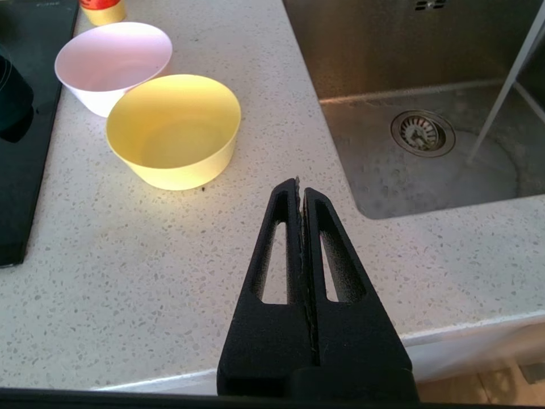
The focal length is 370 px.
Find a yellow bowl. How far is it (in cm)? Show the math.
Location: (175, 129)
Edge pixels: (135, 172), (221, 83)
Span in the image = sqrt((221 - 135)**2 + (172 - 83)**2) = 124 px
Physical span ~ 11.4 cm
Distance from the camera = focal length * physical span / span in the image = 370 * 11.4 / 124 = 34.0 cm
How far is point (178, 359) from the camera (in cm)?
25.9
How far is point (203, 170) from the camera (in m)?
0.31
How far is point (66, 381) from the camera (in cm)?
25.5
